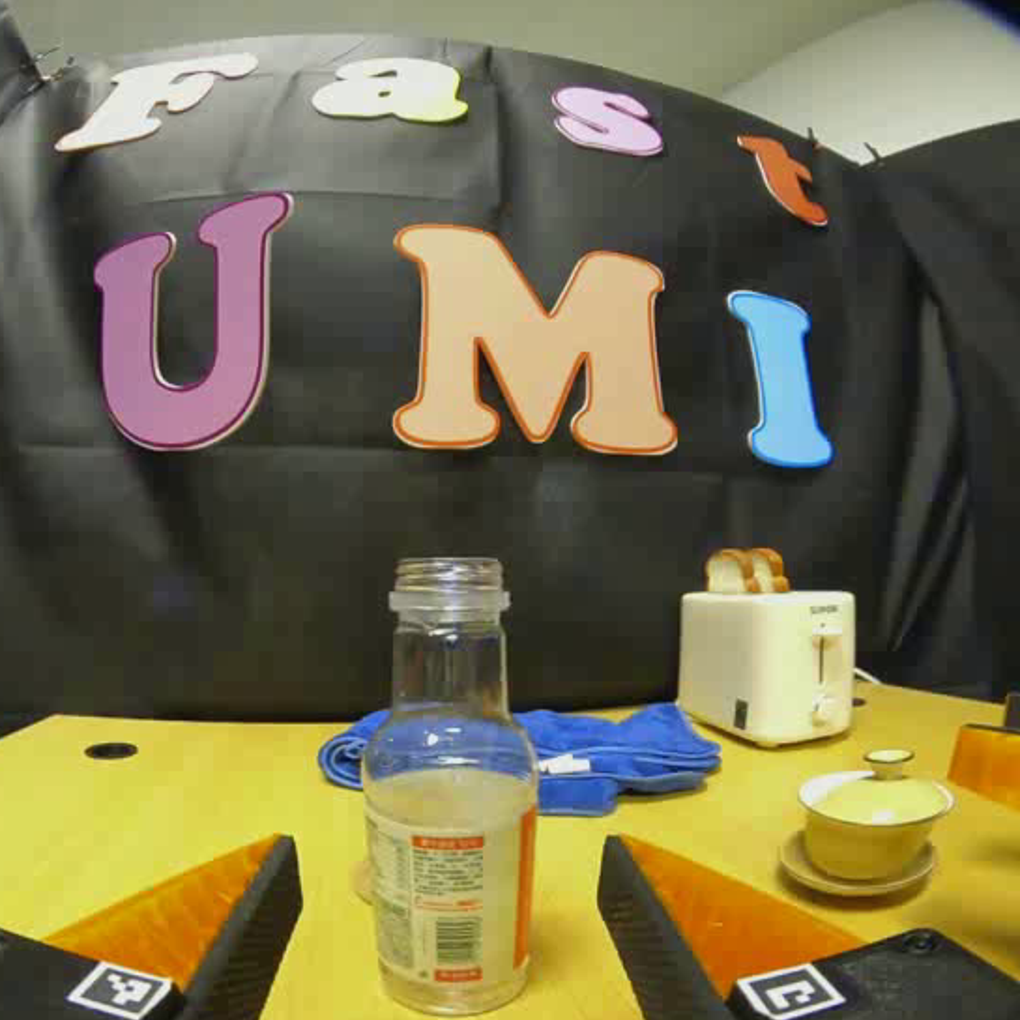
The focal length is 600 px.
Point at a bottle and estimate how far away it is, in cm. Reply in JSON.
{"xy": [448, 760], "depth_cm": 16.8}
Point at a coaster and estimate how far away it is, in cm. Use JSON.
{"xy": [798, 863], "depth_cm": 23.5}
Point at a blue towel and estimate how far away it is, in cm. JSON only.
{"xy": [597, 757], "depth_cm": 42.7}
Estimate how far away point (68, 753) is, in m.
0.48
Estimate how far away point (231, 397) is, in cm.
56.6
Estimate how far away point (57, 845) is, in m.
0.29
